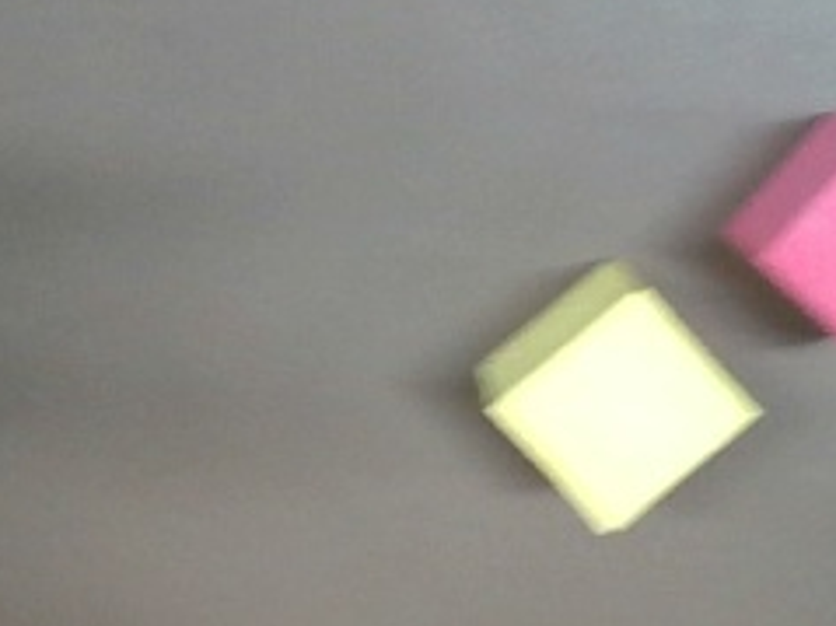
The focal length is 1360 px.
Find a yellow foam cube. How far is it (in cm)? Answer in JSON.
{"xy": [603, 389], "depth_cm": 44.7}
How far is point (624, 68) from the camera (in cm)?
49.0
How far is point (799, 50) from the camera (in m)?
0.488
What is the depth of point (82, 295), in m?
0.510
